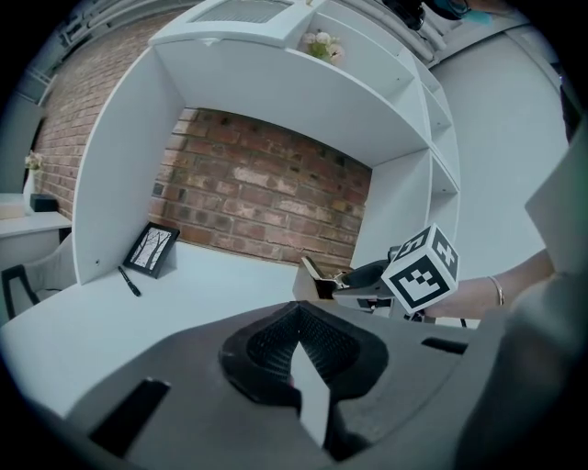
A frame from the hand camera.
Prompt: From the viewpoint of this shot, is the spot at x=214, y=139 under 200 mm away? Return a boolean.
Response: false

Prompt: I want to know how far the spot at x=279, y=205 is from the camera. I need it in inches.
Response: roughly 18.7 in

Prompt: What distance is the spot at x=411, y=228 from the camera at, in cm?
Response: roughly 29.0 cm

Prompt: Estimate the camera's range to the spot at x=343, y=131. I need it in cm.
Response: roughly 33.2 cm

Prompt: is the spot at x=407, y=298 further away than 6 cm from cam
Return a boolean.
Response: true

